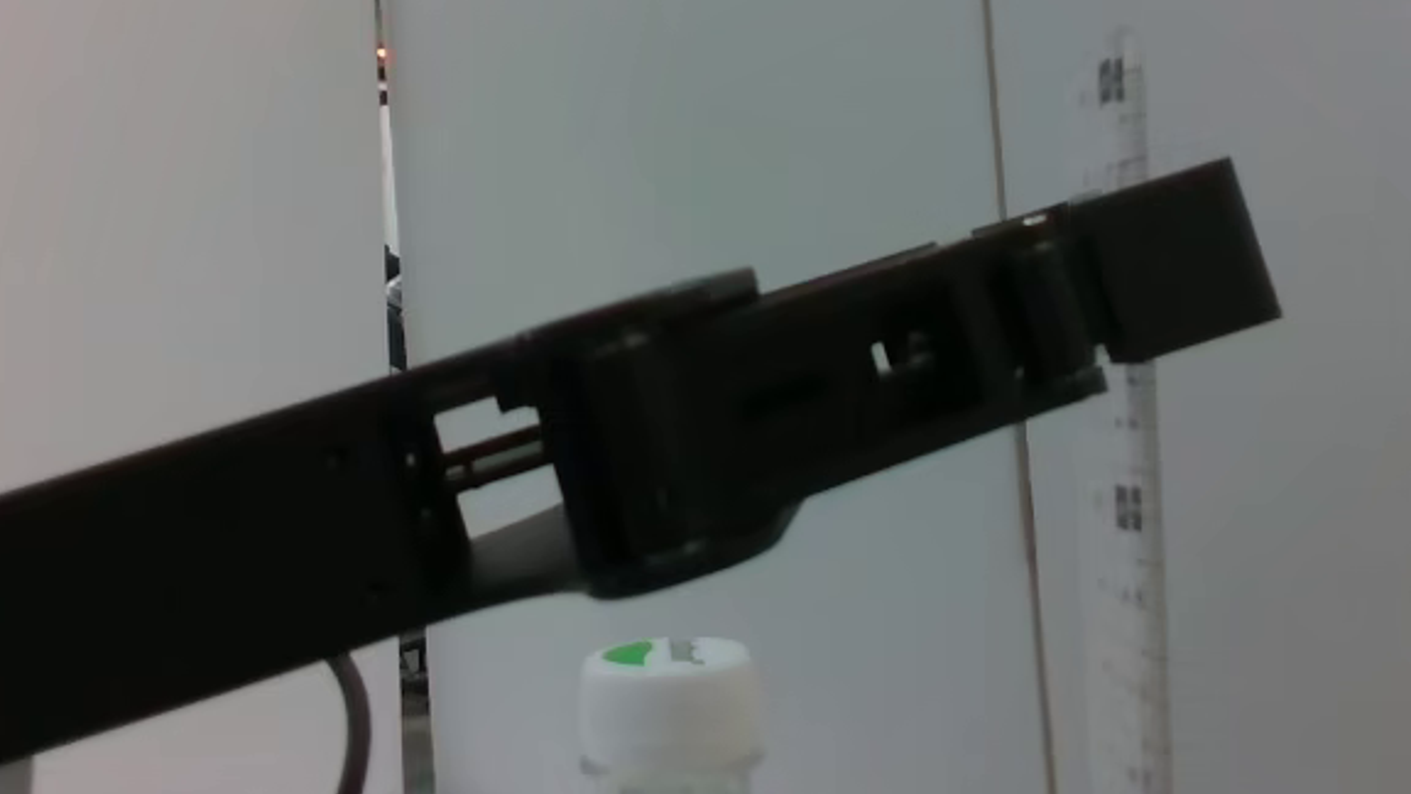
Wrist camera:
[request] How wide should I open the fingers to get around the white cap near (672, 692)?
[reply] 0.031 m
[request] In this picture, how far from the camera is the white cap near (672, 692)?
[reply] 0.253 m
